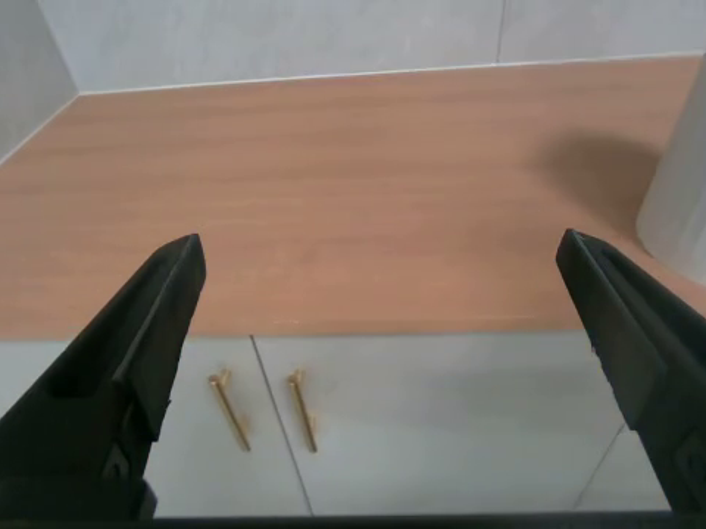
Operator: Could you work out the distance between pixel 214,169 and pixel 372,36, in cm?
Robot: That's roughly 37.9 cm.
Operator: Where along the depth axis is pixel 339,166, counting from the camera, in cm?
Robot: Roughly 61.5 cm.
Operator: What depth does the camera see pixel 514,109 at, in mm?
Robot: Roughly 707 mm from the viewpoint.
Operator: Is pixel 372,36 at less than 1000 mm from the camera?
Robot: yes
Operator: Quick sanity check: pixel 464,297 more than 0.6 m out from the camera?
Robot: no
